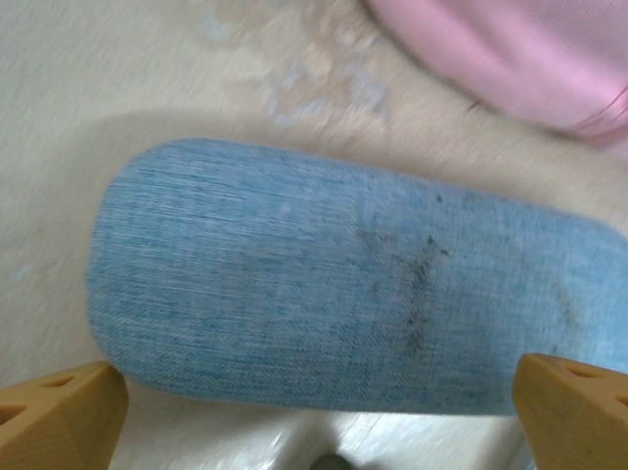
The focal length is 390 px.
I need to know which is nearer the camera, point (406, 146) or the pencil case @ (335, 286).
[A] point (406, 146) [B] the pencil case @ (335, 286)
B
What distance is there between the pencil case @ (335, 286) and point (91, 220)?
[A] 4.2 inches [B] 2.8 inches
B
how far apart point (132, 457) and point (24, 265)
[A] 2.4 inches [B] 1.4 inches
A
